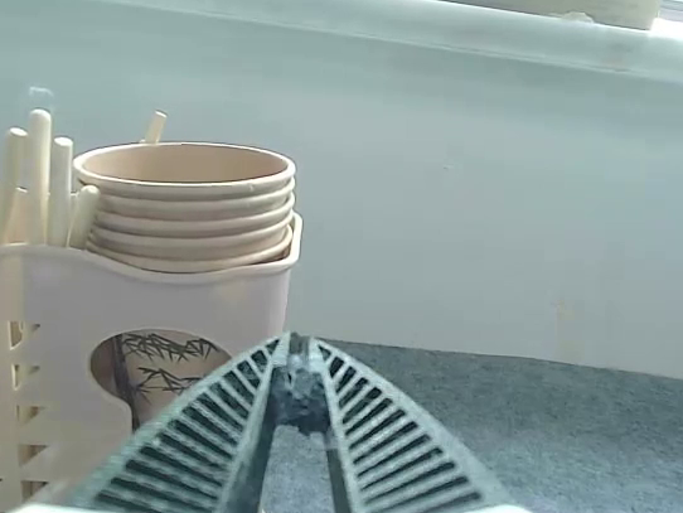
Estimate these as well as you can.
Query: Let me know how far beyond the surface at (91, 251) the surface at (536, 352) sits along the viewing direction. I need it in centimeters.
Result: About 31.8 cm
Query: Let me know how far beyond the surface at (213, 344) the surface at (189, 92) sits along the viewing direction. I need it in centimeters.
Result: About 24.2 cm
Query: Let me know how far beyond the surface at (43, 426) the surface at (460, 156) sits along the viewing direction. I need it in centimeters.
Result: About 24.5 cm
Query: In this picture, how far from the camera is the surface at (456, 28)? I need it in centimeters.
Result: About 39.0 cm
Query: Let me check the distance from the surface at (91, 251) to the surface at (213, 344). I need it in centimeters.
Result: About 4.8 cm
